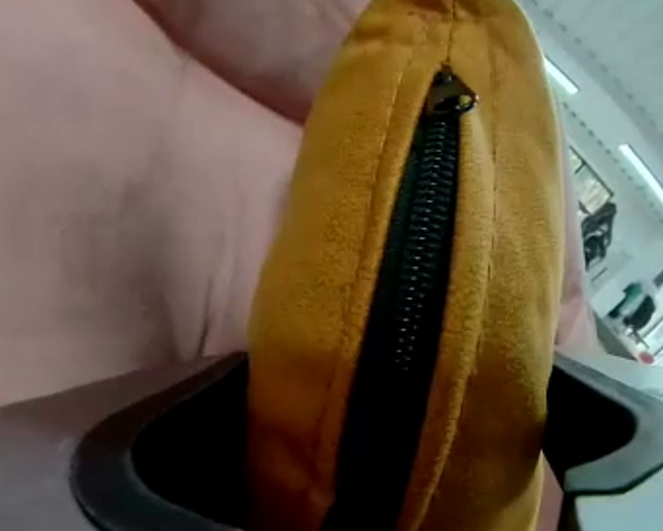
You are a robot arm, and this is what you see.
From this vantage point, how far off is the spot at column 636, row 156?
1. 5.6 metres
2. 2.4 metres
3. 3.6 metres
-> 2
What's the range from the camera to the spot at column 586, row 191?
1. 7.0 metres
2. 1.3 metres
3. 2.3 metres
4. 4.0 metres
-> 4
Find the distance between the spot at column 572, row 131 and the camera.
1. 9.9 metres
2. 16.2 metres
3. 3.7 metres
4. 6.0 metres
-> 3
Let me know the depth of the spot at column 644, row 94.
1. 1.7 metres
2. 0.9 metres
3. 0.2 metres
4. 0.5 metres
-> 1
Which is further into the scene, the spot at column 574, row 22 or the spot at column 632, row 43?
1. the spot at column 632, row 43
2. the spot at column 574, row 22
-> 2
